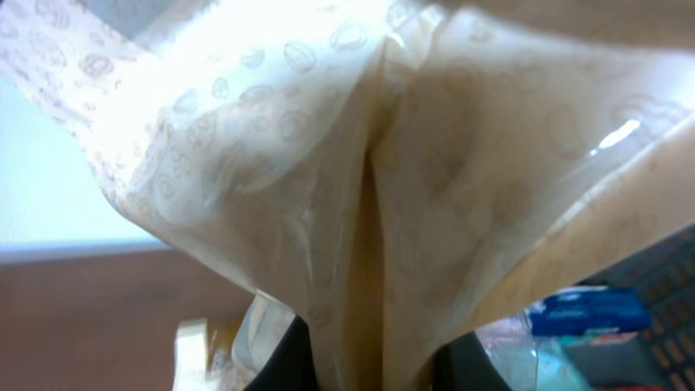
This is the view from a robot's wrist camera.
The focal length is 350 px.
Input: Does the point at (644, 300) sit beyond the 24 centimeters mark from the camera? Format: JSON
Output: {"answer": true}
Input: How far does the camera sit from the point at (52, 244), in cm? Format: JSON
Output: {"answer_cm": 61.2}
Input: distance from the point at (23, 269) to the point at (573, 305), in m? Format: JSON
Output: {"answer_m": 0.860}
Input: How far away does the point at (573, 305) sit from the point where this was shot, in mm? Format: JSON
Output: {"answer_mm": 448}
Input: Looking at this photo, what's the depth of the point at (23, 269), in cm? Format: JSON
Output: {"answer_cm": 59.8}
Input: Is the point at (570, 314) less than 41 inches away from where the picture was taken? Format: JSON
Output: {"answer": true}
